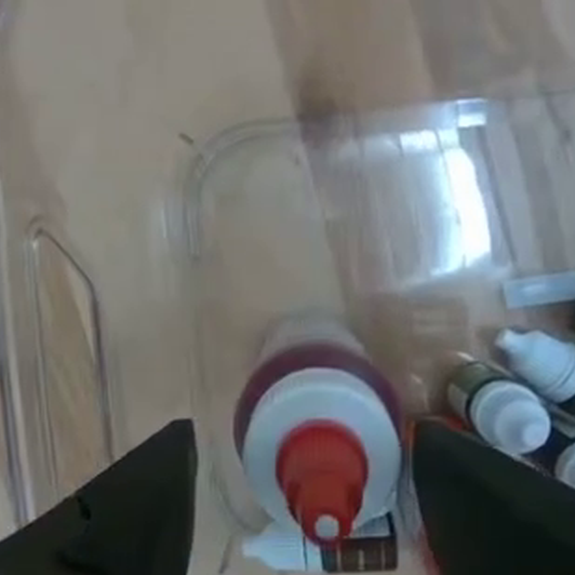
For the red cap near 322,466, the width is 1.4 centimetres.
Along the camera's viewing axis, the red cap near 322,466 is 9.3 centimetres out.
